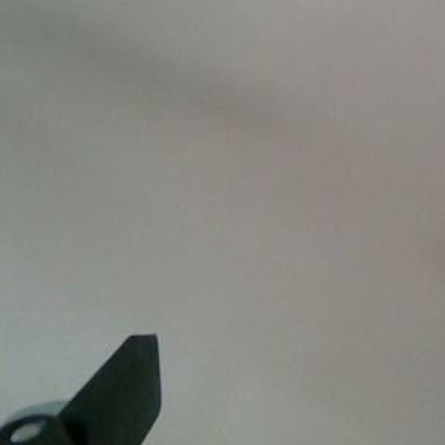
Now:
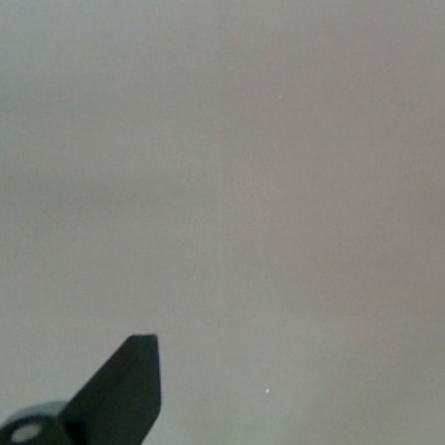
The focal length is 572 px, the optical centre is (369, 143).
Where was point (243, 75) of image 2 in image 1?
[324, 137]
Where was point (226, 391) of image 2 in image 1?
[183, 442]
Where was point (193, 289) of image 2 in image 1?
[188, 331]
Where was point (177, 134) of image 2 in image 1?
[230, 171]
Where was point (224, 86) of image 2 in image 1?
[299, 140]
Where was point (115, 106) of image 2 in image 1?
[176, 117]
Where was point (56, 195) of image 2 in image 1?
[83, 182]
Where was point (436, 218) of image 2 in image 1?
out of view
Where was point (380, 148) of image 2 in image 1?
[444, 270]
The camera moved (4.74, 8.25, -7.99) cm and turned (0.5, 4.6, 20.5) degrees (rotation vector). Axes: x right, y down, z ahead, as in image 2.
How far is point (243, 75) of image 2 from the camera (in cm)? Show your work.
Match in image 1: (324, 137)
Lens distortion: small
With the camera's turn undone = (324, 137) rotated by (-0.5, -4.6, -20.5) degrees = (280, 166)
Shift in y = 166 - 75 = 91 px
Pixels from centre = 166 - 143 = 23 px
Depth = (focal length * move down - pixels from centre * move ahead) / shift = (572 * 8.25 - 23 * (-7.99)) / 91 = (4719 - (-183.77)) / 91 = 4902.77 / 91 = 53.9 cm
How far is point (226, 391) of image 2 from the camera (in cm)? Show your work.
Match in image 1: (183, 442)
Lens distortion: small
With the camera's turn undone = (183, 442) rotated by (-0.5, -4.6, -20.5) degrees = (253, 511)
Shift in y = 511 - 391 = 120 px
Pixels from centre = 511 - 143 = 368 px
Depth = (focal length * move down - pixels from centre * move ahead) / shift = (572 * 8.25 - 368 * (-7.99)) / 120 = (4719 - (-2940.32)) / 120 = 7659.32 / 120 = 63.8 cm
